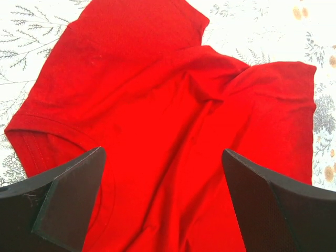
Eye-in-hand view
How far past the fingertips, in the pointing direction, is the shirt at (173, 121)? No need to be exact. About 131 mm
pointing line of jaws within 50 mm of the shirt at (173, 121)
Reply YES or NO. NO
